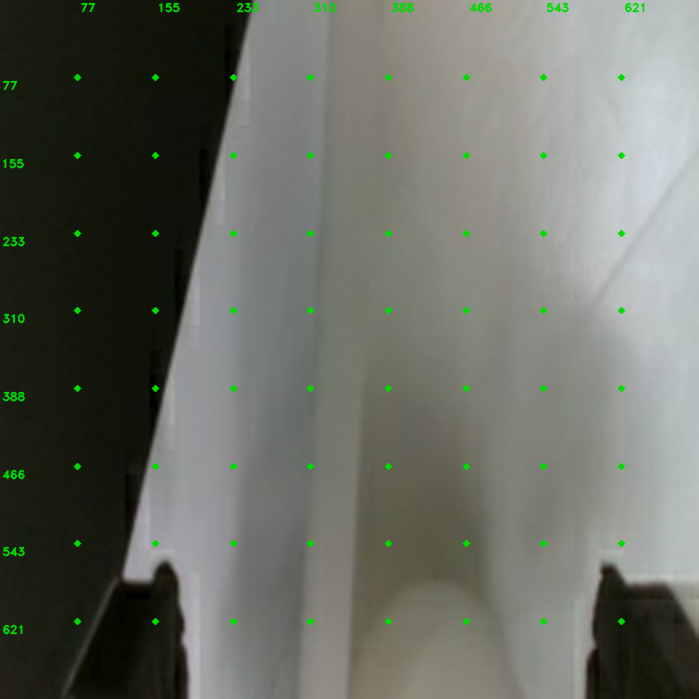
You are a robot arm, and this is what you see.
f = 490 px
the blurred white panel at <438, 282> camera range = 10.3 centimeters
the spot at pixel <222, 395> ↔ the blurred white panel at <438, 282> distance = 4.7 centimeters
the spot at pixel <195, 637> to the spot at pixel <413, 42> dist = 8.5 centimeters
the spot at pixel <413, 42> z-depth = 9.7 centimeters
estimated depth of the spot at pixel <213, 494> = 10.6 centimeters
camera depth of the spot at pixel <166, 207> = 9.9 centimeters
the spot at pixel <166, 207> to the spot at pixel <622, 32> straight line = 9.4 centimeters
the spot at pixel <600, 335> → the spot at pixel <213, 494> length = 8.5 centimeters
